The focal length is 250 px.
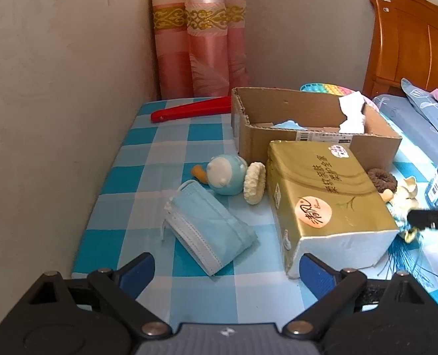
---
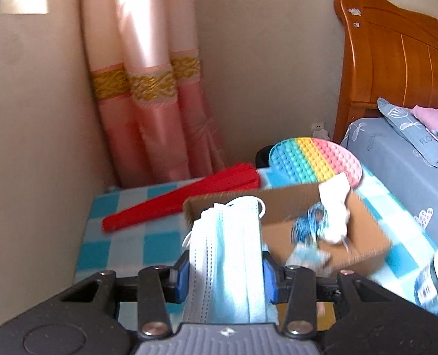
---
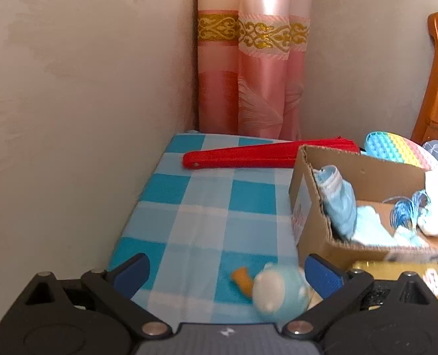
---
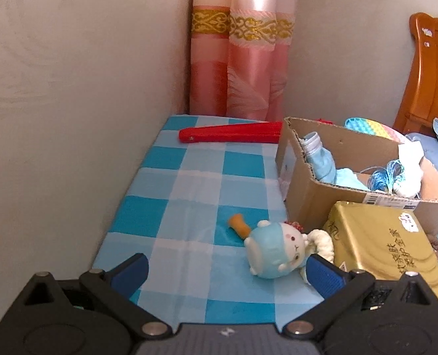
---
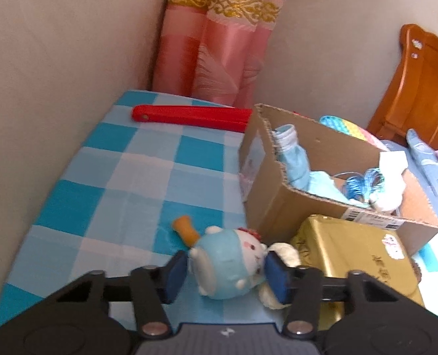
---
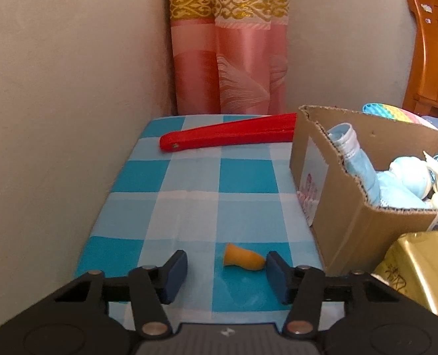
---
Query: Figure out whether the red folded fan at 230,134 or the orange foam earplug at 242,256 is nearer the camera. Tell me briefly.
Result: The nearer one is the orange foam earplug.
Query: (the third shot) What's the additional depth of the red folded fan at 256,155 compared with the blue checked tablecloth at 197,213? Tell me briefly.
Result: Close to 75 millimetres.
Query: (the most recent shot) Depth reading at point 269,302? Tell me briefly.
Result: Approximately 139 millimetres.
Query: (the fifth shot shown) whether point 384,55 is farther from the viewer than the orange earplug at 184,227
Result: Yes
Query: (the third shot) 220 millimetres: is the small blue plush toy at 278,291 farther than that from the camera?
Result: No
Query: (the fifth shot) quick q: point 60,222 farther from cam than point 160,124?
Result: No
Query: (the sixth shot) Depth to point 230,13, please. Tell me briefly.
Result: 332 millimetres, roughly.
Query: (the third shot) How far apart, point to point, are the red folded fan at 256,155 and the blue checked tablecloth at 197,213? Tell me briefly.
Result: 130 millimetres
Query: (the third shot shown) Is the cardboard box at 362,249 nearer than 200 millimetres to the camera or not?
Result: Yes
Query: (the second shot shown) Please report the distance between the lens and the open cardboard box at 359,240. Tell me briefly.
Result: I'd say 288 millimetres.
